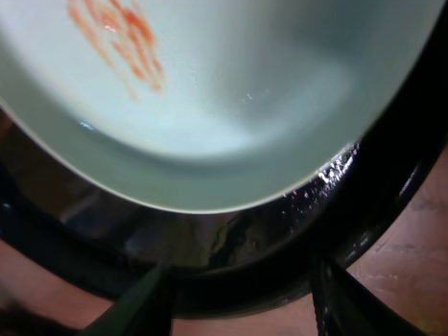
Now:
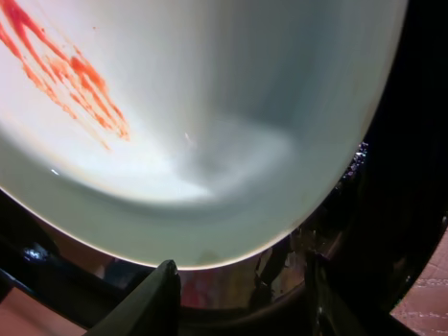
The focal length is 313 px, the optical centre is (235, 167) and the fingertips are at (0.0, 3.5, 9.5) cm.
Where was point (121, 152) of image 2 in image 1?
[150, 103]
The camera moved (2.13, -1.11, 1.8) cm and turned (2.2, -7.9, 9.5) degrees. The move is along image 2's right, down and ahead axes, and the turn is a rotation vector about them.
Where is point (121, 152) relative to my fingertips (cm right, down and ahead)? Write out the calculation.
In image 1: (150, 103)
Lens distortion: small
Corrected for the turn = (150, 103) rotated by (-2.2, 7.9, -9.5) degrees = (187, 128)
Shift in x = 187 − 121 = 66 px
Pixels from centre = 187 − 235 = -48 px
Depth = (focal length × move right − pixels from centre × move ahead) / shift = (313 × 2.13 − (-48) × 1.8) / 66 = (666.69 − (-86.4)) / 66 = 753.09 / 66 = 11.4 cm
Right of the camera = (x − centre x) × depth / focal length = (121 − 235) × 11.4 / 313 = -4.2 cm
Down from the camera = (y − centre y) × depth / focal length = (152 − 167) × 11.4 / 313 = -0.5 cm
From the fingertips = (right, down, depth) − fingertips = (-4.2, -0.5, 11.4) − (0.0, 3.5, 9.5) = (-4.2, -4.0, 1.9) cm
Between the fingers? no
